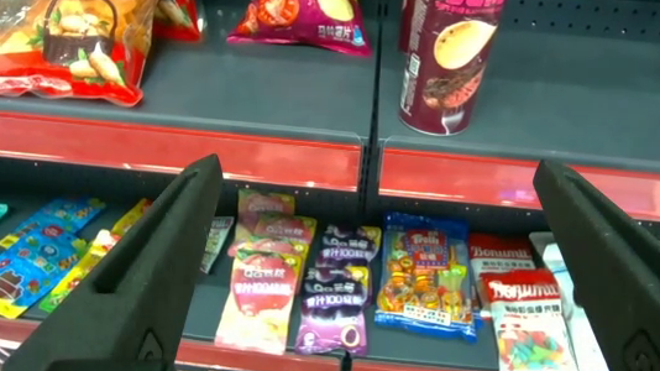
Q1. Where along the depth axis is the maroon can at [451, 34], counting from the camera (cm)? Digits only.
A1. 28.8

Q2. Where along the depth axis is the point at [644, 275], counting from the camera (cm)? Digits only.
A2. 7.9

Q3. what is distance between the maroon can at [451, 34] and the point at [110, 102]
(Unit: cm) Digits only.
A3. 29.7

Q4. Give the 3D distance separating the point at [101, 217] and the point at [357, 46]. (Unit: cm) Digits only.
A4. 61.9

